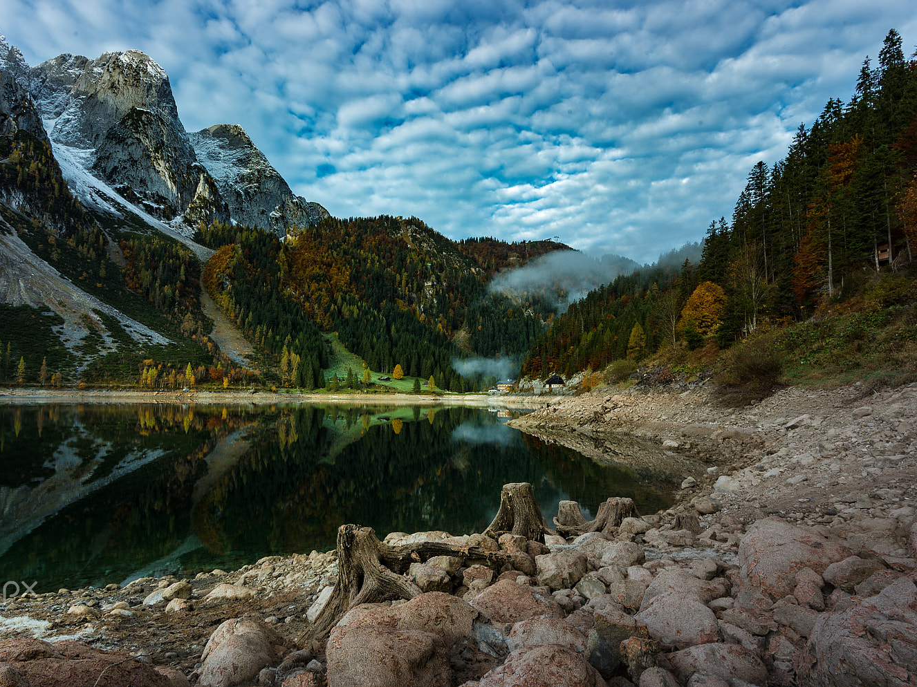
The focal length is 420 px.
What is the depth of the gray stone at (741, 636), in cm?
350.2
